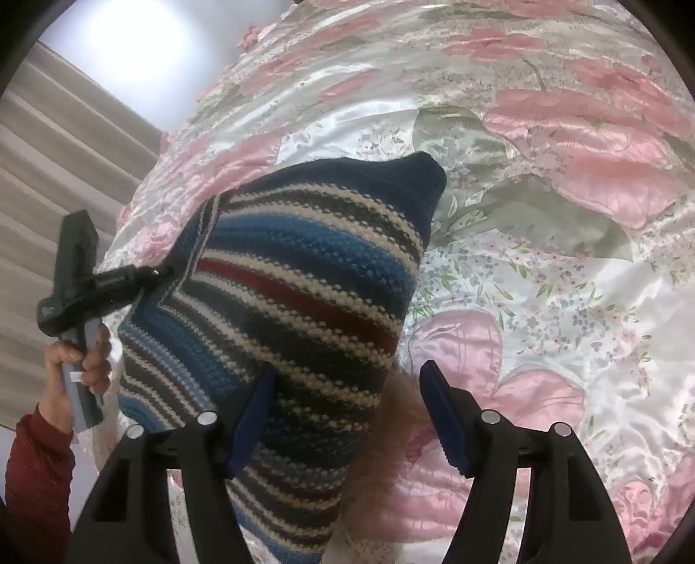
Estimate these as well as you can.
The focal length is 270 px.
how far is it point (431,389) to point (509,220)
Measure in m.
0.140

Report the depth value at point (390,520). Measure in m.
0.128

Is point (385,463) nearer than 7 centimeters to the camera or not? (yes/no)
No.

